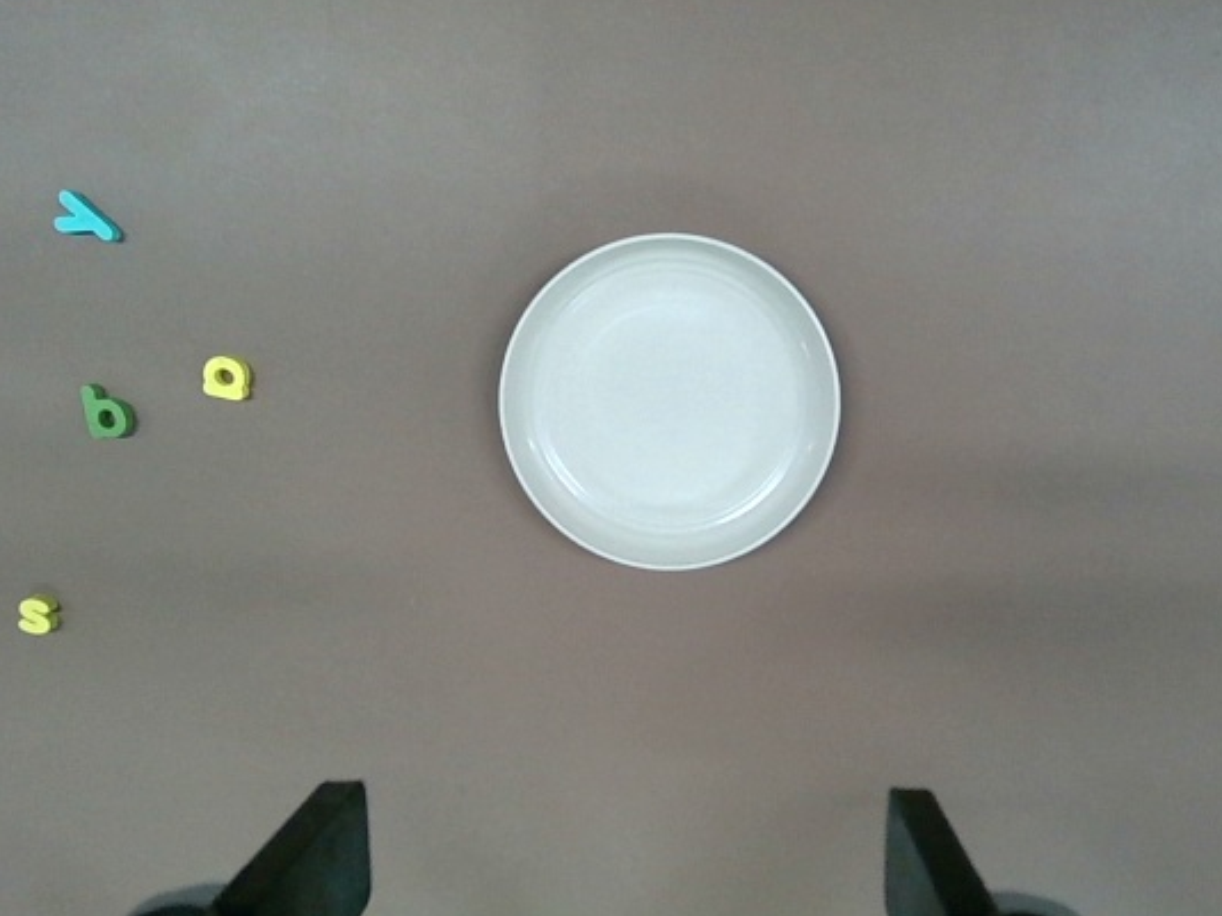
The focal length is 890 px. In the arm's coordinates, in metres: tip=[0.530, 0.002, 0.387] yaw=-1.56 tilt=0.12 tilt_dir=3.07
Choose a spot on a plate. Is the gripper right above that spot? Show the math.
Plate: at (670, 380)
Going straight down, the gripper lands at: (675, 435)
Gap right in the image ~ -0.003 m
Gap up in the image ~ 0.033 m
Image right, in the arm's axes = (cos(yaw), sin(yaw)) = (cos(-1.56), sin(-1.56)) = (0.011, -1.000)
Image up, in the arm's axes = (-sin(yaw), cos(yaw)) = (1.000, 0.011)
Move = gap right * image right + gap up * image up = -0.003 * (0.011, -1.000) + 0.033 * (1.000, 0.011) = (0.033, 0.003) m
New position = tip + move = (0.530, 0.002) + (0.033, 0.003) = (0.563, 0.005) m
Distance to move = sqrt(0.033**2 + 0.003**2) = 0.033 m
Lined up (within 0.02 m)? 0.033 >= 0.02, so no
